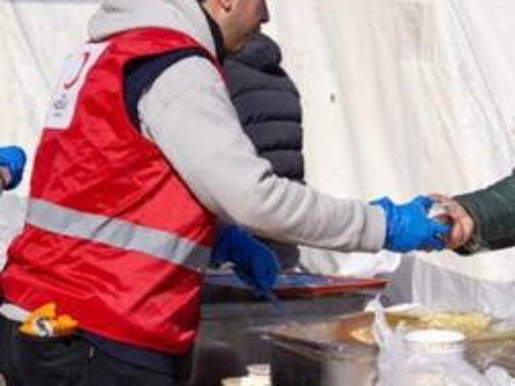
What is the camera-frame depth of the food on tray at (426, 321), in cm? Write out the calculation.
Edge pixels: (340, 331), (492, 319)
Real size across the line of sight: about 37.9 cm
Apparent size = sqrt((492 - 340)^2 + (331 - 319)^2) = 152 px
Focal length: about 2400 px
Depth = focal length * real size / apparent size = 2400 * 37.9 / 152 = 598.4 cm
